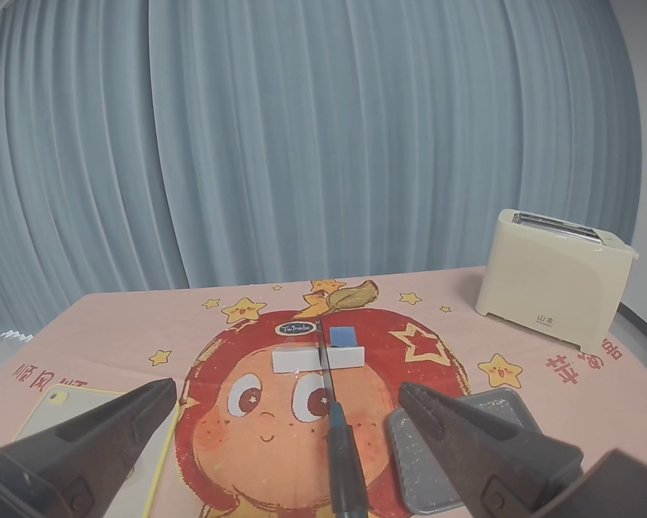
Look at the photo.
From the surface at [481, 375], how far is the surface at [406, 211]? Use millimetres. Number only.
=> 771
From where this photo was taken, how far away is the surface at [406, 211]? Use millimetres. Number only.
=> 943
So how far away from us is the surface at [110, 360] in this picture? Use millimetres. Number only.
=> 271
